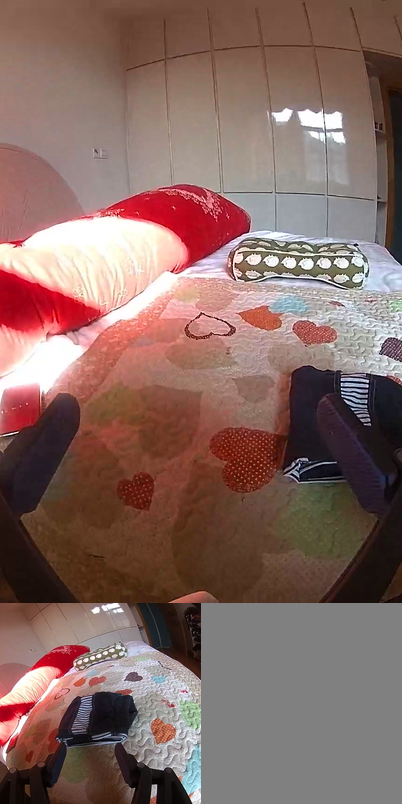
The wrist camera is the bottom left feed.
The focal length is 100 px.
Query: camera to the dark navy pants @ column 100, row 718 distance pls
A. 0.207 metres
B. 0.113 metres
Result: A.
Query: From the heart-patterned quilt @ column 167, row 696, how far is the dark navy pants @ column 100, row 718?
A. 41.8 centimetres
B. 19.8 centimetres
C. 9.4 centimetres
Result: B.
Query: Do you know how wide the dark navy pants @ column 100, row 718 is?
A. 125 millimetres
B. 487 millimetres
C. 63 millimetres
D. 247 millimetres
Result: A.
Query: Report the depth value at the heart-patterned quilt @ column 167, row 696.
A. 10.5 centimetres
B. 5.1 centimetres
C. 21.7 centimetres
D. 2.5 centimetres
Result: C.
